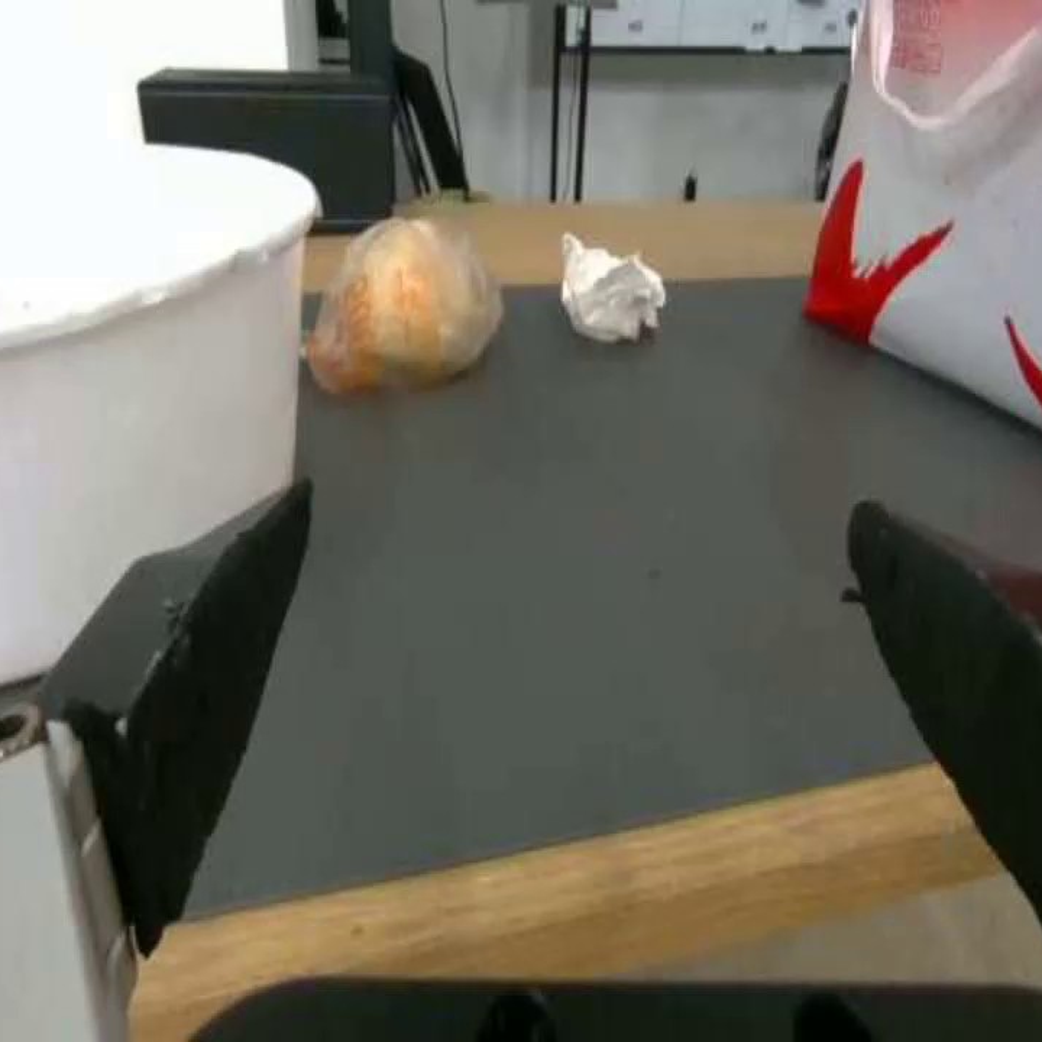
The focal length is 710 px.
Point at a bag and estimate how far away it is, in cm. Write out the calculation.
Pixel: (410, 308)
Opposite edges: (322, 309), (499, 294)
Size in the image = √((499 - 322)² + (309 - 294)²) = 178 px
True size ≈ 10.0 cm
Distance from the camera = focal length · true size / size in the image = 710 · 10.0 / 178 = 39.9 cm
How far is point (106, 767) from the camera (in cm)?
7.6
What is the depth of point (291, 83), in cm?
59.9
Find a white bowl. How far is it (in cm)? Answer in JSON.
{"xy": [62, 330], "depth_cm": 17.3}
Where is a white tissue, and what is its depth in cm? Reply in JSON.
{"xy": [612, 294], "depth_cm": 41.5}
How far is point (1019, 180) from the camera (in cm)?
32.5
